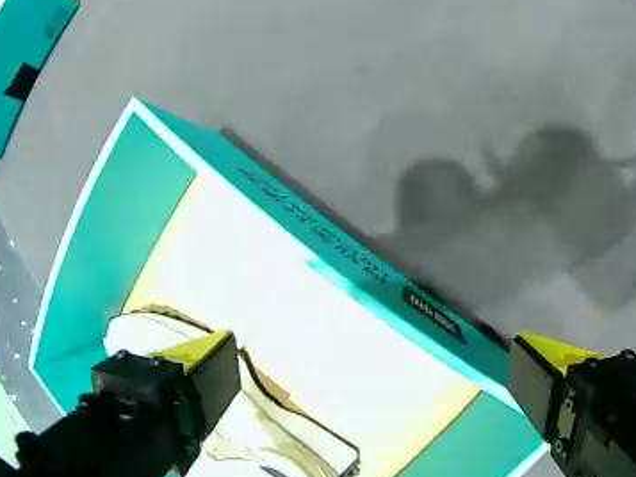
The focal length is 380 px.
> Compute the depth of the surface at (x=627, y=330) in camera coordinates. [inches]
It's 11.2 inches away.
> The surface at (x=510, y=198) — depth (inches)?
The surface at (x=510, y=198) sits about 12.3 inches away.
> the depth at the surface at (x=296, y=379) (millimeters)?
Around 365 millimeters.
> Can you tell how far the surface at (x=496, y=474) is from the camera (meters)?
Roughly 0.210 meters from the viewpoint.
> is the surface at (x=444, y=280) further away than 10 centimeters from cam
yes
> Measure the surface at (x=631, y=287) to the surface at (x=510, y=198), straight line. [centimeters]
approx 16.9 centimeters
